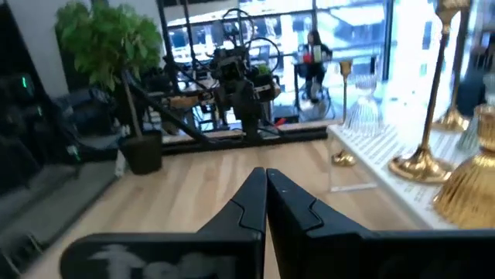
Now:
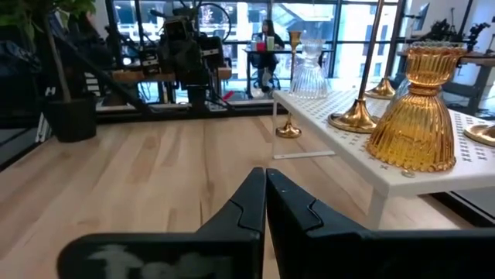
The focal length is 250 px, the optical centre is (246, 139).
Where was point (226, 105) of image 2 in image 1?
[278, 132]
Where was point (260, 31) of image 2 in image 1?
[306, 42]
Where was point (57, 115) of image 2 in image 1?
[132, 153]
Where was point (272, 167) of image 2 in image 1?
[329, 200]
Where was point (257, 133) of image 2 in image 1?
[311, 162]
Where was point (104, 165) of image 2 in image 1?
[172, 199]
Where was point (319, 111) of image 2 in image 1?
[378, 153]
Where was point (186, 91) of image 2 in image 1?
[239, 121]
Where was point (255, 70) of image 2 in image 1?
[303, 81]
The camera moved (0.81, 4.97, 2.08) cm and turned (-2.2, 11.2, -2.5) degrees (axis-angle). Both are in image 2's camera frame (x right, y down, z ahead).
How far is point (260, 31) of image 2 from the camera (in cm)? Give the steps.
Same point in image 1: (306, 42)
Lens distortion: small
Corrected for the turn = (306, 42) rotated by (2.2, -11.2, 2.5) degrees = (261, 35)
Disparity in y = 35 - 31 = 4 px, too small to triangulate
Estimated depth ≈ 332.6 cm
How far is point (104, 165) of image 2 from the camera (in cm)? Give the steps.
Same point in image 1: (172, 199)
Lens distortion: small
Corrected for the turn = (172, 199) rotated by (2.2, -11.2, 2.5) degrees = (113, 189)
Disparity in y = 189 - 165 = 24 px
Pixels from centre = 189 - 139 = 50 px
Depth = (focal length * move down - pixels from centre * move ahead) / disparity = (250 * 4.97 - 50 * 2.08) / 24 = (1242.5 - 104) / 24 = 1138.5 / 24 = 47.4 cm
